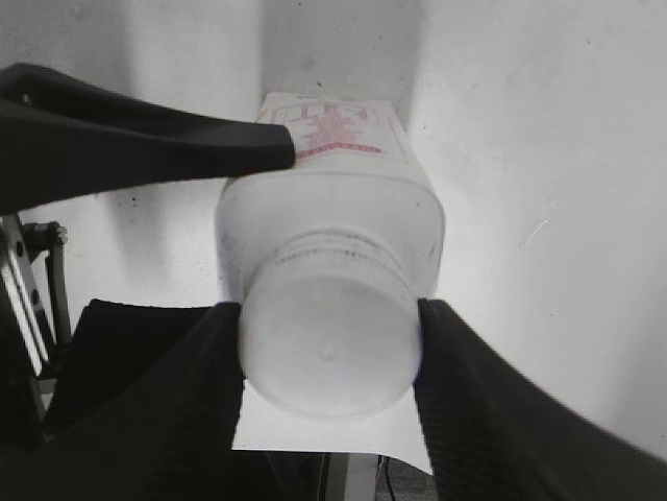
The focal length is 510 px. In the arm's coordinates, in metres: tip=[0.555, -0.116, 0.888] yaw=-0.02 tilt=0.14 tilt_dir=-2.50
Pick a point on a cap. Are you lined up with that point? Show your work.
Cap: pixel (328, 350)
Where the gripper would land: (331, 339)
Offset right in the picture ≈ 0.002 m
Offset up in the picture ≈ 0.011 m, ignoring height (the point only appears below the landing spot because of the viewpoint)
Picture right, in the arm's axes = (cos(yaw), sin(yaw)) = (cos(-0.02), sin(-0.02)) = (1.000, -0.020)
Picture up, in the arm's axes = (-sin(yaw), cos(yaw)) = (0.020, 1.000)
Move = offset right * picture right + offset up * picture up = 0.002 * (1.000, -0.020) + 0.011 * (0.020, 1.000) = (0.002, 0.011) m
New position = tip + move = (0.555, -0.116) + (0.002, 0.011) = (0.557, -0.105) m
Length of the move = sqrt(0.002^2 + 0.011^2) = 0.011 m
Lined up (within 0.02 m)? 0.011 < 0.02, so yes
